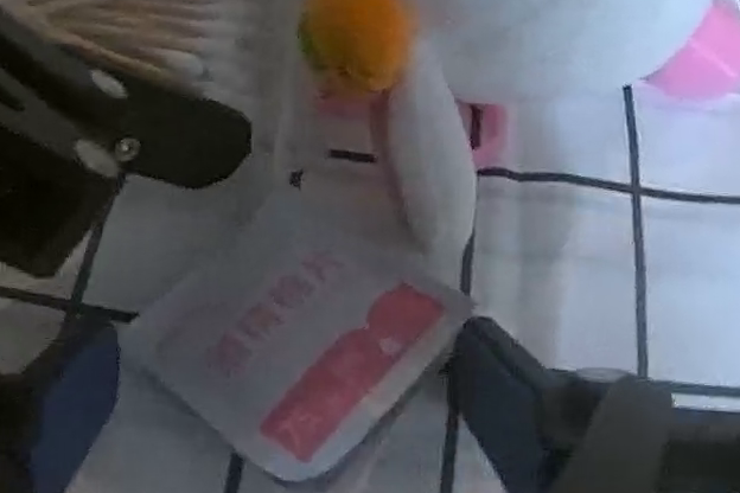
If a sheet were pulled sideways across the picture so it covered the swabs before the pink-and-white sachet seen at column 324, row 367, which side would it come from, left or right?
left
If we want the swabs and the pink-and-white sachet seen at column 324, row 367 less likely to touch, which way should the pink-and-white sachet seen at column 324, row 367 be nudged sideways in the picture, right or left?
right
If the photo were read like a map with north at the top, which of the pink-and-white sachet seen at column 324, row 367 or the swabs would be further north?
the swabs
